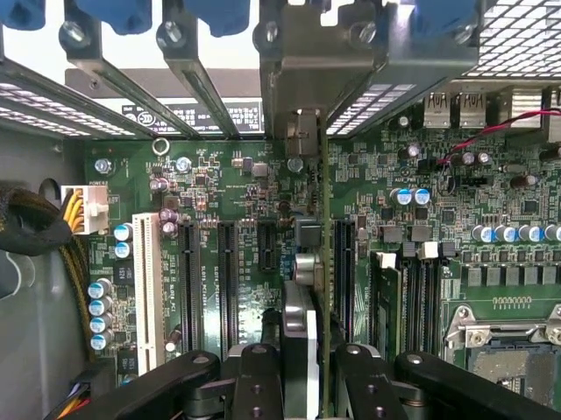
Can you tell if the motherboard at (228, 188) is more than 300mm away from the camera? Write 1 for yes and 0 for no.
0
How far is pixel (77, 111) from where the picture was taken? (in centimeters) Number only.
11.8
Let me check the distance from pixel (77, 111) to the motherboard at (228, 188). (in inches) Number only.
3.1
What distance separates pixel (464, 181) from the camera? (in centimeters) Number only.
17.5
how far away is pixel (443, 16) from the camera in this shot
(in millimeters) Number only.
65
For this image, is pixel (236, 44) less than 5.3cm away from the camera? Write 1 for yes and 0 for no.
0
